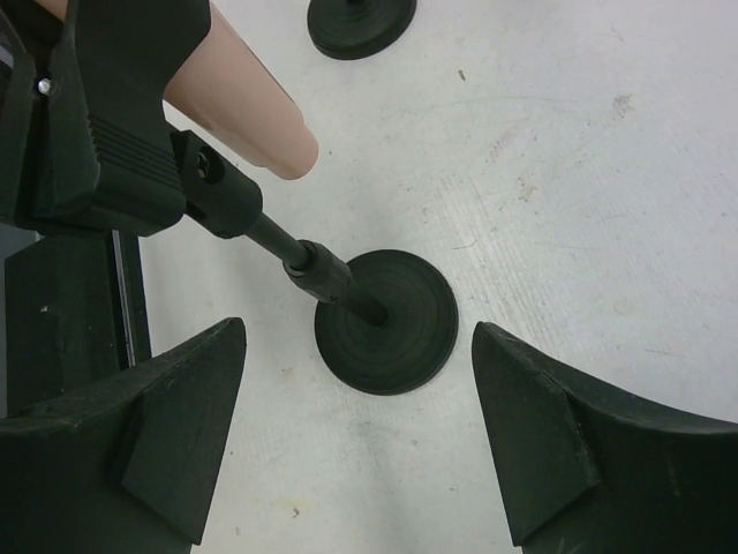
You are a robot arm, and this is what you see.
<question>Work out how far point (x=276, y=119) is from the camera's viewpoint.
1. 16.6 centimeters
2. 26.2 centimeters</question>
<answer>1.</answer>
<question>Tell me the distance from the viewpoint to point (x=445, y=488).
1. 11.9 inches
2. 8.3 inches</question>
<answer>1.</answer>
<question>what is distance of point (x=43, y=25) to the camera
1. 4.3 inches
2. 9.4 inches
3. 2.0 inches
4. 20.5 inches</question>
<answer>1.</answer>
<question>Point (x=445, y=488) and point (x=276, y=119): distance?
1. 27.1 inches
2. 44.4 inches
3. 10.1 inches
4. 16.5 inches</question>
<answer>3.</answer>
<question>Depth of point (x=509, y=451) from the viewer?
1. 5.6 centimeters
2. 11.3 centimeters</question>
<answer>2.</answer>
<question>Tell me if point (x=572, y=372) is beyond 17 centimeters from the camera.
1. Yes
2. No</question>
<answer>2.</answer>
